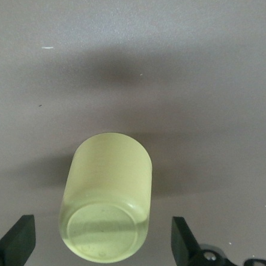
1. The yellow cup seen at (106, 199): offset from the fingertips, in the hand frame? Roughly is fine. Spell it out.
right: zero inches, up: one inch, back: one inch
